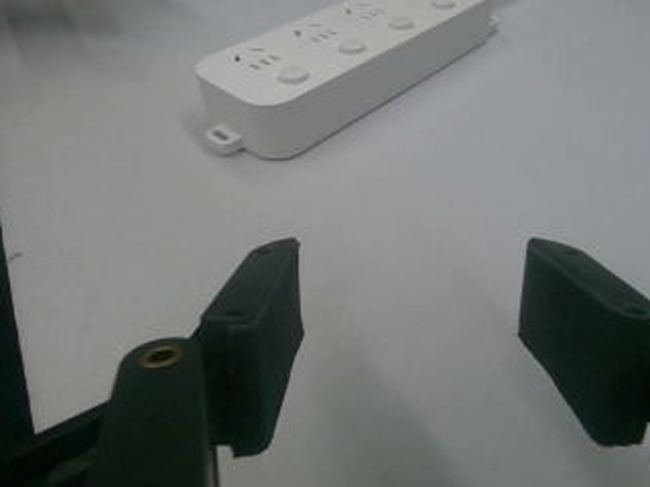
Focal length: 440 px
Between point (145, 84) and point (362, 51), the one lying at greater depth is point (145, 84).
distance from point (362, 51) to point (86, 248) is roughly 163 millimeters
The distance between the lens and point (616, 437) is 70 millimeters.
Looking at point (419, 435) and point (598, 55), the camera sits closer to point (419, 435).
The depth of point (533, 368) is 141 millimeters.
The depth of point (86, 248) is 193 millimeters.
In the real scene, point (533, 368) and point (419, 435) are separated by 45 millimeters, point to point.
